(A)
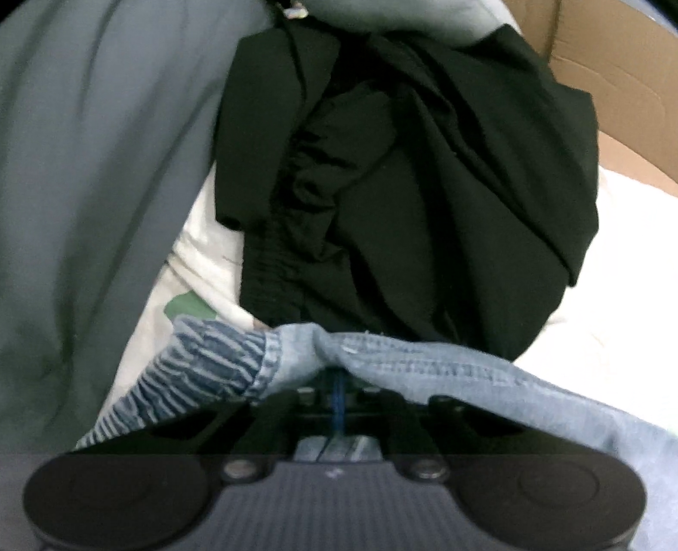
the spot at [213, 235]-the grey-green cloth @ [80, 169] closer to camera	grey-green cloth @ [80, 169]
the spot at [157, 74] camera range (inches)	4.9
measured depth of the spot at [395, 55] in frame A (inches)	6.6
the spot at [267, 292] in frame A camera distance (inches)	6.5
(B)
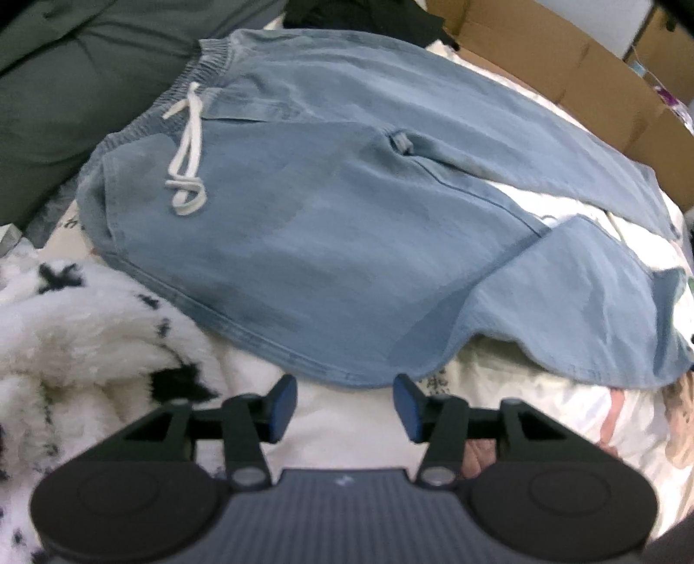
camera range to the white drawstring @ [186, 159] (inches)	11.5
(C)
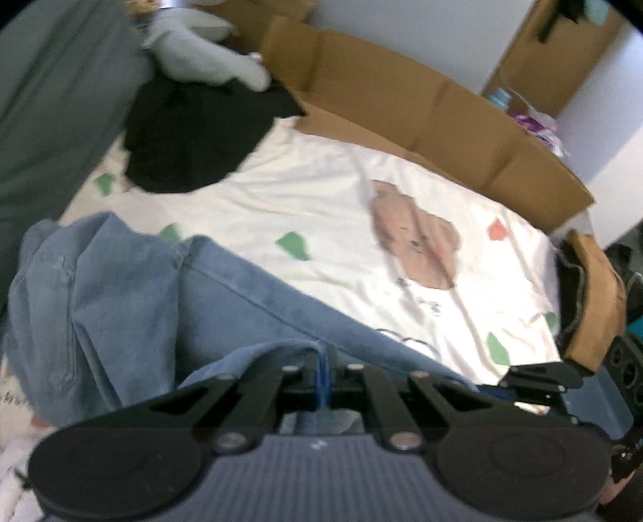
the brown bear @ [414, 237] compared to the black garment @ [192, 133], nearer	black garment
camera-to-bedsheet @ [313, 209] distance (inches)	18.8
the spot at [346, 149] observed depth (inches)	21.9
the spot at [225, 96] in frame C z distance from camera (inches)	16.1
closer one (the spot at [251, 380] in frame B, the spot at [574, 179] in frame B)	spot at [251, 380] in frame B
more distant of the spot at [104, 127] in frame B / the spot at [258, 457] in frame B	spot at [104, 127] in frame B
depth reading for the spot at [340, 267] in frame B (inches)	10.2
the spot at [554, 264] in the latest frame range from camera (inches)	22.4
